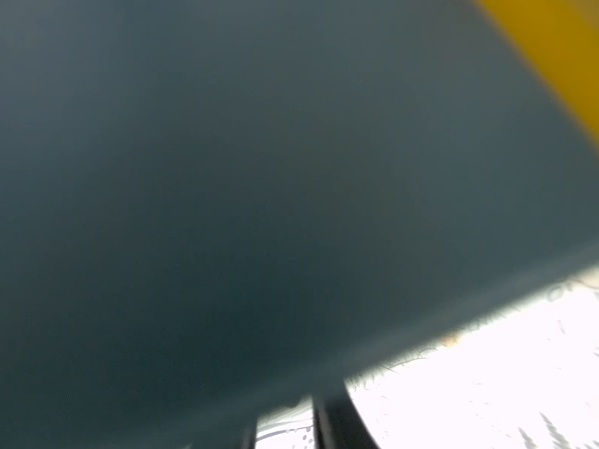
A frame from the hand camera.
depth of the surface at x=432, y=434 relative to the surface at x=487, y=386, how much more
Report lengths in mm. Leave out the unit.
53
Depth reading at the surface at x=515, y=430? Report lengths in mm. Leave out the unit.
142
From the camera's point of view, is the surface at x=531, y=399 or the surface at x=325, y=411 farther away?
surface at x=531, y=399
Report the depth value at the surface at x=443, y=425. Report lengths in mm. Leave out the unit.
192
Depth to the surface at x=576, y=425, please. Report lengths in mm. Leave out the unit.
116
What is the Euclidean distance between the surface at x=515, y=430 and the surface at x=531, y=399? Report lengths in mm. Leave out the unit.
26
